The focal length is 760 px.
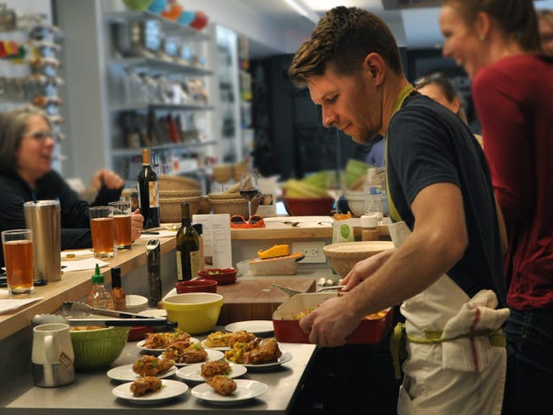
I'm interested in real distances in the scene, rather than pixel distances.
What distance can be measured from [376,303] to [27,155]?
9.16ft

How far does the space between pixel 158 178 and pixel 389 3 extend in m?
1.56

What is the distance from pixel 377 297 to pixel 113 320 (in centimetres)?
66

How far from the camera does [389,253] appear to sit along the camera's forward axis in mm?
1994

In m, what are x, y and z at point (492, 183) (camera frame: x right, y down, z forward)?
(0.51, -0.06, 1.77)

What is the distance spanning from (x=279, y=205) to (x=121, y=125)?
379 cm

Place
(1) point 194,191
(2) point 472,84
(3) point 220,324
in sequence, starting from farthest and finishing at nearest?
(1) point 194,191, (3) point 220,324, (2) point 472,84

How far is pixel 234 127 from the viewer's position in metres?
10.8

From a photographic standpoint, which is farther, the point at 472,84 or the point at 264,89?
the point at 264,89

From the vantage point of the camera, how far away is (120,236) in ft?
8.94

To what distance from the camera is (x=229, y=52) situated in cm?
1058

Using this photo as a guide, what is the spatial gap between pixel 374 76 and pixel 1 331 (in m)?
1.02

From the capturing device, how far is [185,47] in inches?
337

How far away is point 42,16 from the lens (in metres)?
6.04

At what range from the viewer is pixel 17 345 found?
1847 millimetres

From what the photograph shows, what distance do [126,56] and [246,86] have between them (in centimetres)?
434

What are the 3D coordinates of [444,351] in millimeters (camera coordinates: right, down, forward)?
(382, 327, 1725)

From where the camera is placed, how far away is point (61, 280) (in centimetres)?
213

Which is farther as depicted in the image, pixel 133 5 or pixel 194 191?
pixel 133 5

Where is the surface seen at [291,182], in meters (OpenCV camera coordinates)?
(0.07, -0.12, 3.66)

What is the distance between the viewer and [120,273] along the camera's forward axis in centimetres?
214

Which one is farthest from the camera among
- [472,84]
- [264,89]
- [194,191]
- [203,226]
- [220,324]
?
[264,89]

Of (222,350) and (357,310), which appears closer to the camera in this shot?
(357,310)
